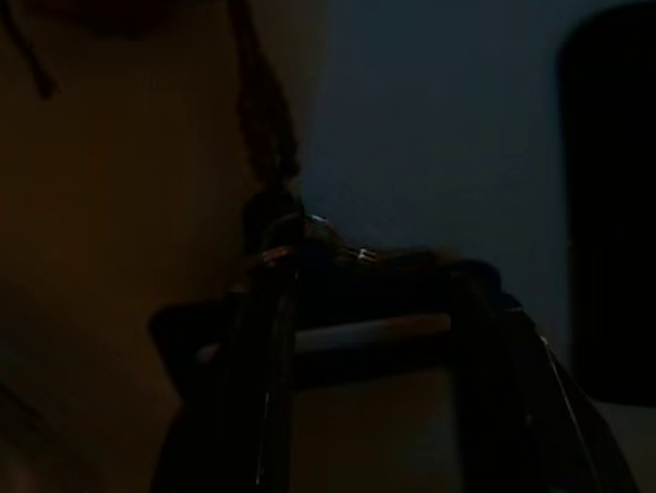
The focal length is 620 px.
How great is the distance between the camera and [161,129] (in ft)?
0.344

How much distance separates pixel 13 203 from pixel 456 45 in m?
0.087

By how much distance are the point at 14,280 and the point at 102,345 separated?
0.081 feet

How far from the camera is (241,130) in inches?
4.07

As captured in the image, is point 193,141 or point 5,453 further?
point 5,453

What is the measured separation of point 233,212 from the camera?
0.376 feet

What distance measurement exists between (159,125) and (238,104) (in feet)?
0.049

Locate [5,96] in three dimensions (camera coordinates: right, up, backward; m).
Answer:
(-0.054, 0.025, -0.101)

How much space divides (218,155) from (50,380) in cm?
8.5

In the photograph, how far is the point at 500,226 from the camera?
0.382 ft

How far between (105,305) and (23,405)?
4.9 centimetres

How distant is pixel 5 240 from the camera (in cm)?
12.4

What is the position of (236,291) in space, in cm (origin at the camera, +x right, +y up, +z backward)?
(-1.7, -0.8, -11.9)

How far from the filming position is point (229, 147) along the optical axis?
10.6 cm

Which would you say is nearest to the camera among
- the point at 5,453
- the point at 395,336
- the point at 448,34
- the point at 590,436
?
the point at 590,436

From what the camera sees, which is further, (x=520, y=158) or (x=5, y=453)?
(x=5, y=453)

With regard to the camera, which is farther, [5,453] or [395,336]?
[5,453]

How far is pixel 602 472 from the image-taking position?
2.71 inches

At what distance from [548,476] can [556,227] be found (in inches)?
2.33

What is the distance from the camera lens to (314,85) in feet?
0.326

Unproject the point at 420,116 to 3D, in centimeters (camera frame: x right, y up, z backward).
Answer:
(1.6, 2.2, -10.3)

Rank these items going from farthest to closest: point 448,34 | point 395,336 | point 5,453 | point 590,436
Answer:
point 5,453, point 395,336, point 448,34, point 590,436

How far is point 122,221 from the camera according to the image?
0.119m
